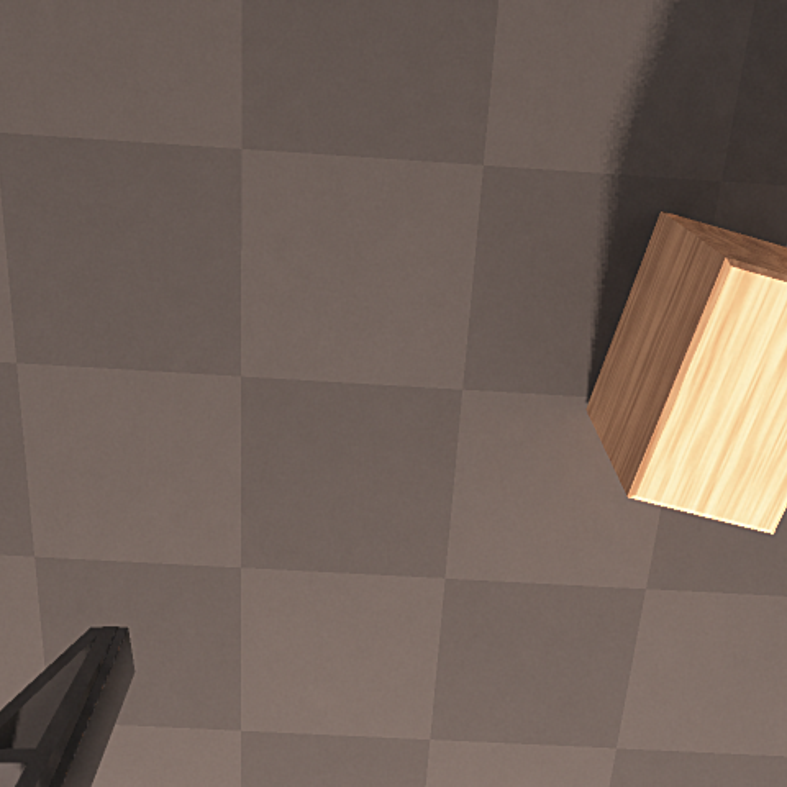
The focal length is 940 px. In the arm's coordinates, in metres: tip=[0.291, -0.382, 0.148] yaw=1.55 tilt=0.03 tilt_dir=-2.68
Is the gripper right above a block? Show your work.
Block: pixel (725, 371)
Spot straight below the gripper: (460, 374)
Error right in the image ≈ 0.049 m
Error up in the image ≈ 0.019 m
Image right, in the arm's axes = (cos(yaw), sin(yaw)) = (cos(1.55), sin(1.55)) = (0.021, 1.000)
Image up, in the arm's axes = (-sin(yaw), cos(yaw)) = (-1.000, 0.021)
Move = error right · image right + error up · image up = 0.049 · (0.021, 1.000) + 0.019 · (-1.000, 0.021) = (-0.018, 0.049) m
New position = tip + move = (0.291, -0.382) + (-0.018, 0.049) = (0.273, -0.333) m
Distance to move = √((-0.018)² + 0.049²) = 0.052 m
Lined up (within 0.02 m)? 0.052 ≥ 0.02, so no
